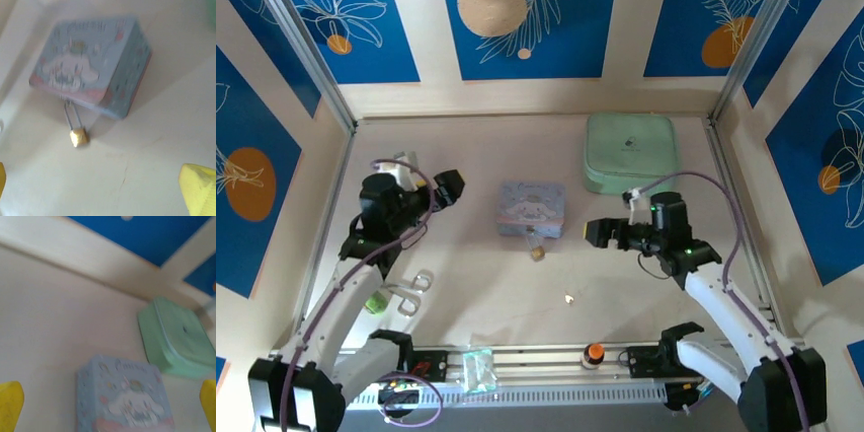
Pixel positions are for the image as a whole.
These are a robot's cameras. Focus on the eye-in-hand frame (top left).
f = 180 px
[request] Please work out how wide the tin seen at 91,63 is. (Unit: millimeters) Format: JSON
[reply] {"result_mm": 125}
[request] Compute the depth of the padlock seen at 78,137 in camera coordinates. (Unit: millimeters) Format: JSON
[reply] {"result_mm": 283}
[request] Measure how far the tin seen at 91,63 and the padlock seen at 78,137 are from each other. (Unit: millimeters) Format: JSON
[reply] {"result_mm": 118}
